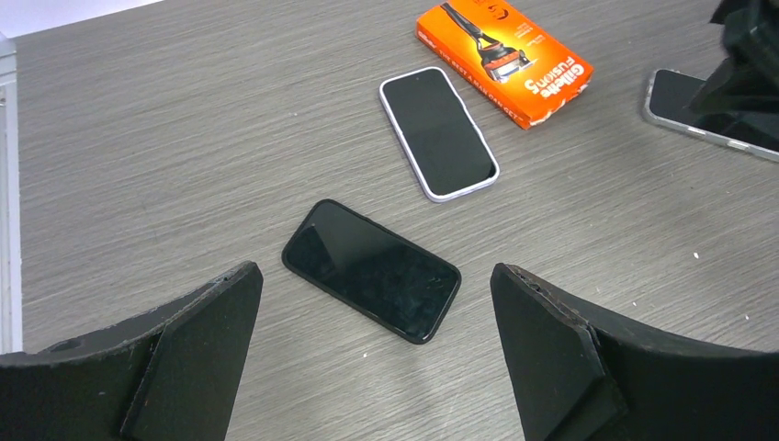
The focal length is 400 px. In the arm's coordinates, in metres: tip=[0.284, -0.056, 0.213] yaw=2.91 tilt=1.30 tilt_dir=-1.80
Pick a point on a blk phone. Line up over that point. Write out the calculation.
Blk phone: at (396, 282)
Spot straight below the gripper: (388, 342)
Error right in the image ≈ 0.007 m
Error up in the image ≈ 0.049 m
Image right, in the arm's axes = (cos(yaw), sin(yaw)) = (cos(2.91), sin(2.91)) = (-0.973, 0.230)
Image up, in the arm's axes = (-sin(yaw), cos(yaw)) = (-0.230, -0.973)
Move = error right × image right + error up × image up = 0.007 × (-0.973, 0.230) + 0.049 × (-0.230, -0.973) = (-0.018, -0.046) m
New position = tip + move = (0.284, -0.056) + (-0.018, -0.046) = (0.266, -0.102) m
Distance to move = √((-0.018)² + (-0.046)²) = 0.049 m
Already lined up (within 0.02 m)? 0.049 ≥ 0.02, so no
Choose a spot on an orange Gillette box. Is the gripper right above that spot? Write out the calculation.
Orange Gillette box: at (525, 71)
Spot straight below the gripper: (388, 342)
Error right in the image ≈ 0.147 m
Error up in the image ≈ 0.273 m
Image right, in the arm's axes = (cos(yaw), sin(yaw)) = (cos(2.91), sin(2.91)) = (-0.973, 0.230)
Image up, in the arm's axes = (-sin(yaw), cos(yaw)) = (-0.230, -0.973)
Move = error right × image right + error up × image up = 0.147 × (-0.973, 0.230) + 0.273 × (-0.230, -0.973) = (-0.206, -0.232) m
New position = tip + move = (0.284, -0.056) + (-0.206, -0.232) = (0.078, -0.288) m
Distance to move = √((-0.206)² + (-0.232)²) = 0.310 m
Lined up (within 0.02 m)? 0.310 ≥ 0.02, so no
